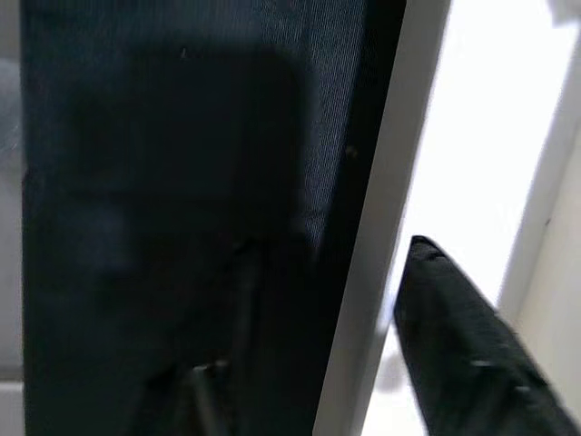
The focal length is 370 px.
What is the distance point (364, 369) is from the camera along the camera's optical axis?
0.084m

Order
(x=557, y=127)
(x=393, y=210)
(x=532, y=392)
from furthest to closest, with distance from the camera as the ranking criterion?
(x=557, y=127), (x=393, y=210), (x=532, y=392)

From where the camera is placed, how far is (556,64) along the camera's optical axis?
115 mm

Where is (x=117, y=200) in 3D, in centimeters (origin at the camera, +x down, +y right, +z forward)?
(-0.4, -5.0, 10.5)

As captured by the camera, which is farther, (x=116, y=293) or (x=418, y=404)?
(x=116, y=293)

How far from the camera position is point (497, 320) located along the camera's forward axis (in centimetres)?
6.6

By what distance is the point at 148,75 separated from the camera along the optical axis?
9.8 centimetres

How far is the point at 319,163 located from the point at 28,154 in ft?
0.263

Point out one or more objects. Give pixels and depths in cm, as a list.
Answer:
- upturned tabletop (381, 219): 8.5 cm

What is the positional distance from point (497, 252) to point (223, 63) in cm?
11.6

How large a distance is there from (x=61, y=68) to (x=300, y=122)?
0.213 ft

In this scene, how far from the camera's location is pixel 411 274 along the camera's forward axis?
0.275 ft

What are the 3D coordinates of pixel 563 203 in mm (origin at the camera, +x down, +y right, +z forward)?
(-4, 89, 117)

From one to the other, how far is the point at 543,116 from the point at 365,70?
6.4 cm

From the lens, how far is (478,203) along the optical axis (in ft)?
0.421

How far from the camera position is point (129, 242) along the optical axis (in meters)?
0.108

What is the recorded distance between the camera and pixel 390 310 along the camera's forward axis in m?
0.085

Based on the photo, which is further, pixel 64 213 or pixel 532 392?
pixel 64 213
